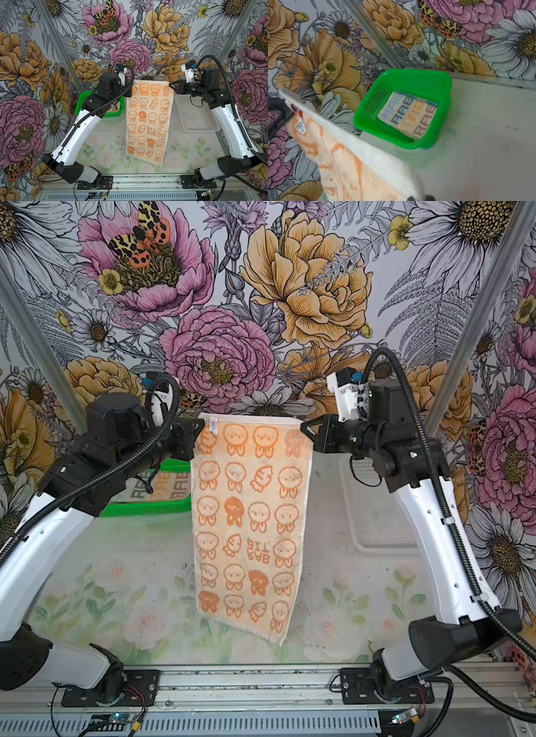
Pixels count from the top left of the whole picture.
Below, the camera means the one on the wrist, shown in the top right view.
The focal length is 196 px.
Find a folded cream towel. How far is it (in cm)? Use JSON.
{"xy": [408, 116], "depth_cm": 70.1}
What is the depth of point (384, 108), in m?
0.783
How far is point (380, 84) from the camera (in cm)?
82.8
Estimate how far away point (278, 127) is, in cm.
22.2
